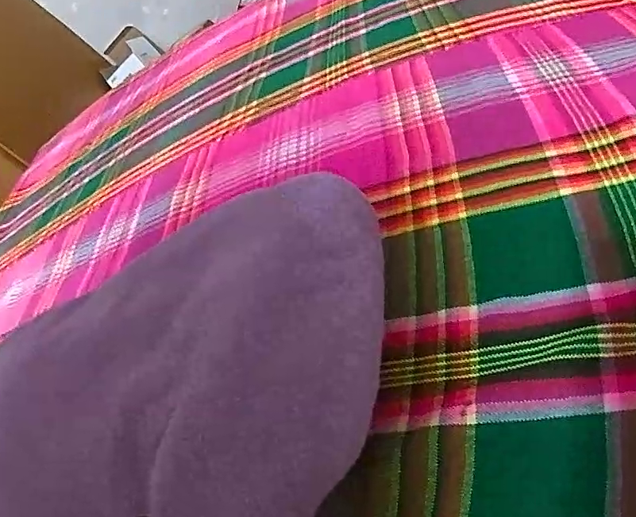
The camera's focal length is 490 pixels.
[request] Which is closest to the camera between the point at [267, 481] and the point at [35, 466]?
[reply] the point at [267, 481]
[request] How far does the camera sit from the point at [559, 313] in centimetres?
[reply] about 12.9 cm
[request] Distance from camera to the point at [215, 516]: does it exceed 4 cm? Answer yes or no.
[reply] yes
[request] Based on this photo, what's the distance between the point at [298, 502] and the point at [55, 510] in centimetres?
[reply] about 9.8 cm
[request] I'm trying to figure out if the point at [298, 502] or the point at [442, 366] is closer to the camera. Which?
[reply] the point at [298, 502]
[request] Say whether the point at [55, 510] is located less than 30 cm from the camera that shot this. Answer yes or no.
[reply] yes
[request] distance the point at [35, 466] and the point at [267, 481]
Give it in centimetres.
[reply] about 10.9 cm
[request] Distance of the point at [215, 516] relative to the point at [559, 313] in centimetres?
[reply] about 10.8 cm
